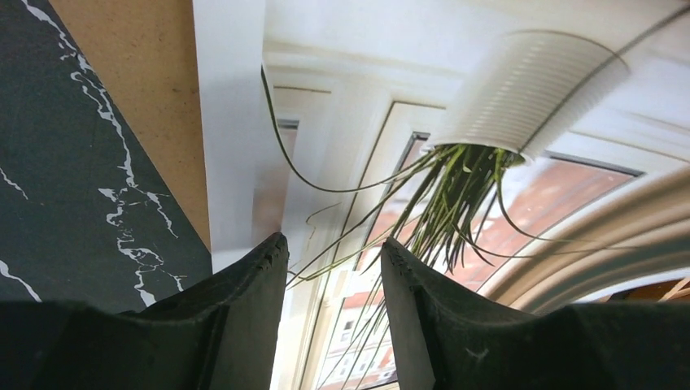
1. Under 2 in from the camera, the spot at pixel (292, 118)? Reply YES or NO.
NO
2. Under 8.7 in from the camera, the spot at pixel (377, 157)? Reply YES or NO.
YES
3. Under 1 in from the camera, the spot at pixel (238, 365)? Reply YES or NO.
NO
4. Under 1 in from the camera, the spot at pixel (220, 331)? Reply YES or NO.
NO
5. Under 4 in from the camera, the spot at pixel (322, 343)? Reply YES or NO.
NO
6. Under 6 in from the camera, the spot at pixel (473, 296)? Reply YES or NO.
YES
